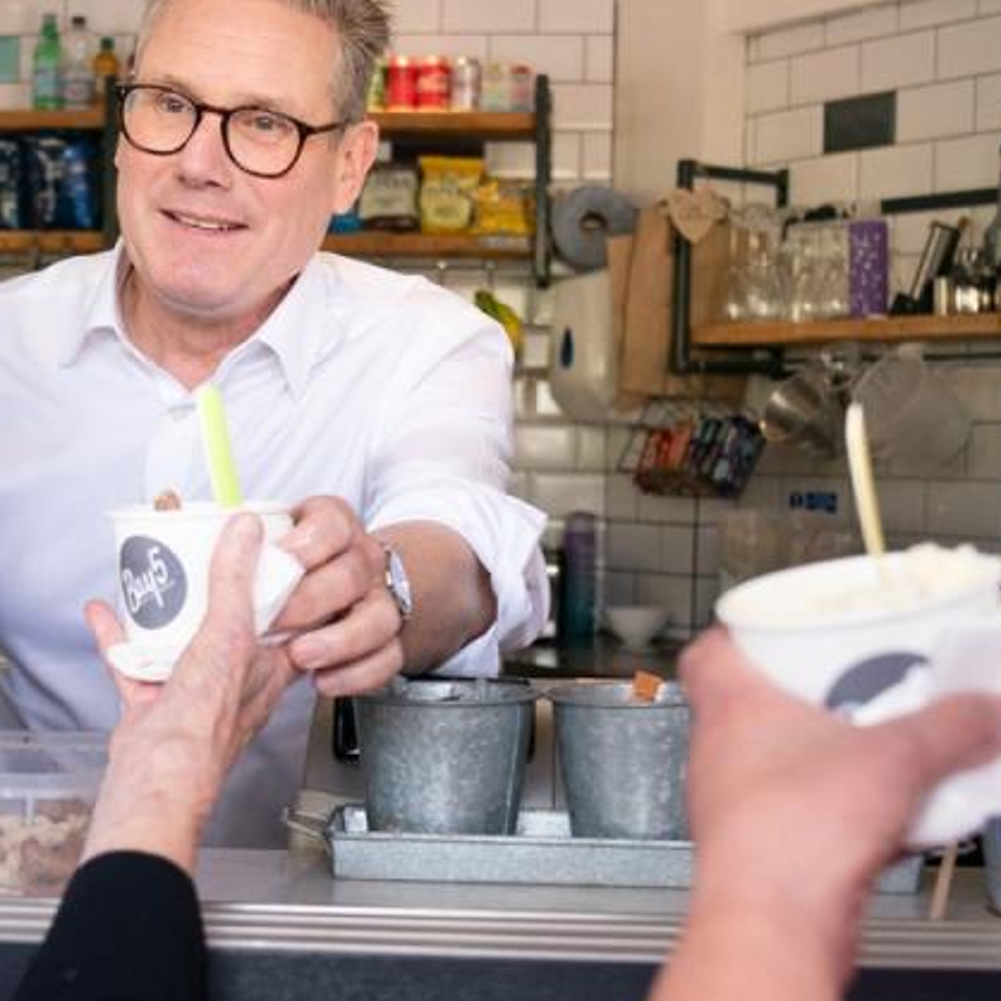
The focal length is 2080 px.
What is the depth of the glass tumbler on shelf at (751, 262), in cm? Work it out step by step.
Endpoints: (755, 203), (754, 319)
Real span ≈ 27.2 cm
Span in pixels = √((755 − 754)² + (319 − 203)²) = 116 px
Depth = focal length × real span / span in pixels = 2080 × 27.2 / 116 = 487.7 cm
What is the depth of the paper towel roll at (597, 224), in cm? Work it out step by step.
Endpoints: (549, 222), (636, 222)
Real span ≈ 22.1 cm
Span in pixels = 636 − 549 = 87 px
Depth = focal length × real span / span in pixels = 2080 × 22.1 / 87 = 528.4 cm
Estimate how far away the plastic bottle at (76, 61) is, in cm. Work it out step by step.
Endpoints: (78, 15), (78, 108)
Real span ≈ 24.1 cm
Span in pixels = 108 − 15 = 93 px
Depth = focal length × real span / span in pixels = 2080 × 24.1 / 93 = 539.0 cm
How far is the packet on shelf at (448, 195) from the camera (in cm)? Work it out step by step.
Endpoints: (452, 156), (452, 233)
Real span ≈ 19.1 cm
Span in pixels = 233 − 156 = 77 px
Depth = focal length × real span / span in pixels = 2080 × 19.1 / 77 = 515.9 cm
